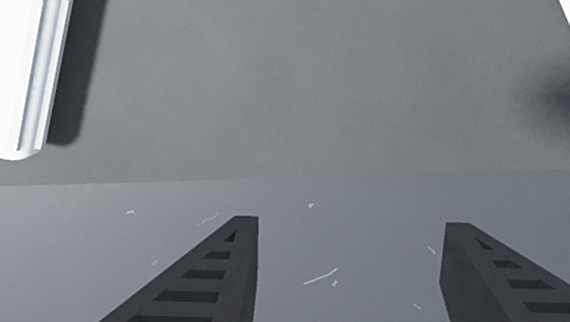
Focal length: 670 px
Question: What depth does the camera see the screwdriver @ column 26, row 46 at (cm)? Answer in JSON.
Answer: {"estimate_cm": 20.5}

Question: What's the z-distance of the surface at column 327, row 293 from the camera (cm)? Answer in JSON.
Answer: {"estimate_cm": 26.1}

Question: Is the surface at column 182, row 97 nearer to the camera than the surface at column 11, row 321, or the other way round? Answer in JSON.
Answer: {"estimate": "surface at column 182, row 97"}

